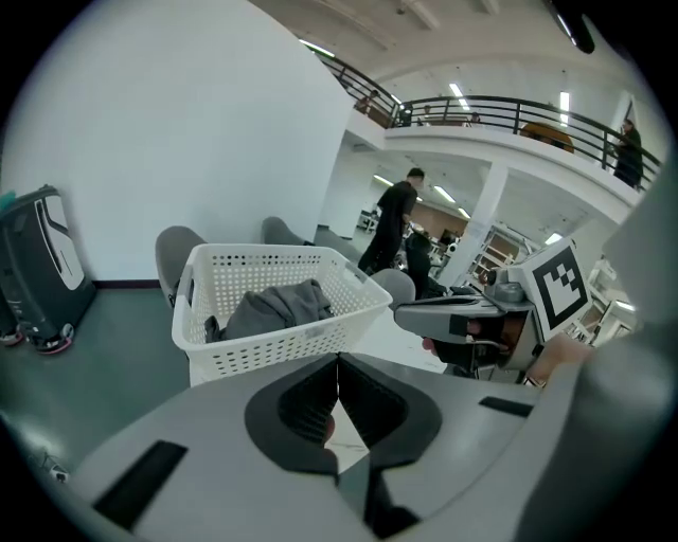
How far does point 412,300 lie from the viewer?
3.105 feet

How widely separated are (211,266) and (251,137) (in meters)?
1.244

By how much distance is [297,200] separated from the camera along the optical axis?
4.547 ft

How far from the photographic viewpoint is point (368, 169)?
15.090ft

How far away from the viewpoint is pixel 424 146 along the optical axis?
2.215m

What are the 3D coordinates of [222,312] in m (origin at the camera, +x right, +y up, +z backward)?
(-0.299, -0.107, -0.355)

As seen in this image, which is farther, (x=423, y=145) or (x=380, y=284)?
(x=423, y=145)

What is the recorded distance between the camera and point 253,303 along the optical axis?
0.937 ft

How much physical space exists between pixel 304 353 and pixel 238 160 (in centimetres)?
140.6

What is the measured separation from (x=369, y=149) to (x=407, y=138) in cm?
135.7

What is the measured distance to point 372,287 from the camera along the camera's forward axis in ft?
1.153

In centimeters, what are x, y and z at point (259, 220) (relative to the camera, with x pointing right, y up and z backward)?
(-70.4, 45.1, -129.8)

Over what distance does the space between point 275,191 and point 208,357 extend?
141.3cm

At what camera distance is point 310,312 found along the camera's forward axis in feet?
0.888

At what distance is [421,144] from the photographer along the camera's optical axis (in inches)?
88.79

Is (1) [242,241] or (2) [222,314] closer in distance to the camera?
(2) [222,314]

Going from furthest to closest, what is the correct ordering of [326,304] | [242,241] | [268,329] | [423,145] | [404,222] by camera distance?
[423,145]
[404,222]
[242,241]
[326,304]
[268,329]

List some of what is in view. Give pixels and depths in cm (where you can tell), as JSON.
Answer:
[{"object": "basket", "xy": [264, 252], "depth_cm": 35.4}, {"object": "garment", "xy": [278, 306], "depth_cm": 27.4}, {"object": "dark suitcase", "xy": [36, 266]}]
